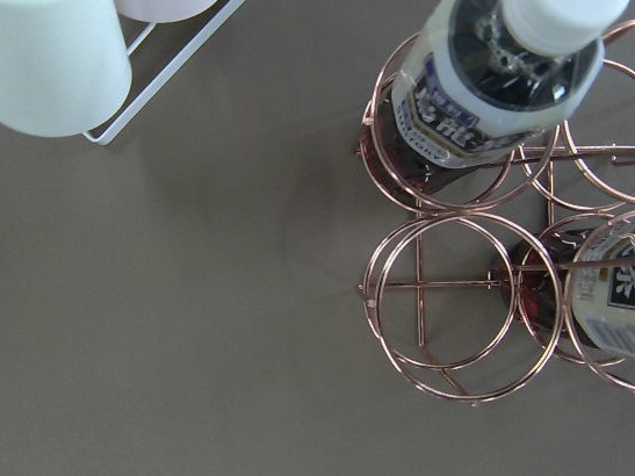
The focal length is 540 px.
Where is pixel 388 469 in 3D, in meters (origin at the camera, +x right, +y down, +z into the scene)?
(0.048, 0.158, 0.369)

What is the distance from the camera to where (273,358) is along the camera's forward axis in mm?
364

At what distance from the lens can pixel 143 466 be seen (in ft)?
1.183

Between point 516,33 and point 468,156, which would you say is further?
point 468,156

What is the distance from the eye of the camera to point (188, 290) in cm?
36.0

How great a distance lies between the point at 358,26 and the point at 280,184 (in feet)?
0.388

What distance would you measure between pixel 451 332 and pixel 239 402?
5.94 inches

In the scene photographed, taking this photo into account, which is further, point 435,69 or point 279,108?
point 279,108

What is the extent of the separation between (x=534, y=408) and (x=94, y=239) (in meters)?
0.320

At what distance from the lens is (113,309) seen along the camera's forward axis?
0.357 meters

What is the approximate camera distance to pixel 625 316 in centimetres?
22.7

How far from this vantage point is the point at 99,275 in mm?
356

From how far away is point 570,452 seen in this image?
37.7cm

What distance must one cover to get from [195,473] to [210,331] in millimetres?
96

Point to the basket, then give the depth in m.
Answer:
(459, 301), 0.370 m

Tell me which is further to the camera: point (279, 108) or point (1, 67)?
point (279, 108)

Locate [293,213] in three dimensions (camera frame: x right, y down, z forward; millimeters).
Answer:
(-16, -17, 363)

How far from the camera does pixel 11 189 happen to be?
35.2 centimetres
